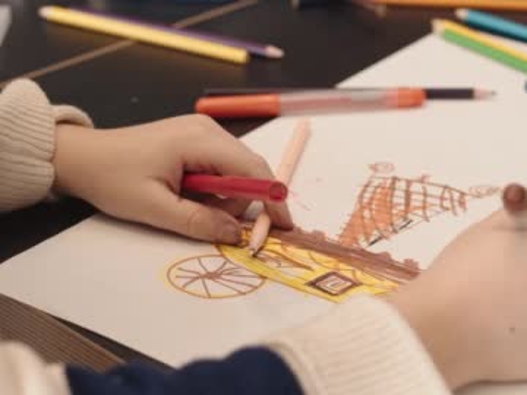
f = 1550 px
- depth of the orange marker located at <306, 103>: 940 millimetres
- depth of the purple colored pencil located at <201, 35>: 1040 millimetres
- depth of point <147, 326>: 759 millimetres
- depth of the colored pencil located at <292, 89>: 956 millimetres
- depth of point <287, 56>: 1020 millimetres
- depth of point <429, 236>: 814 millimetres
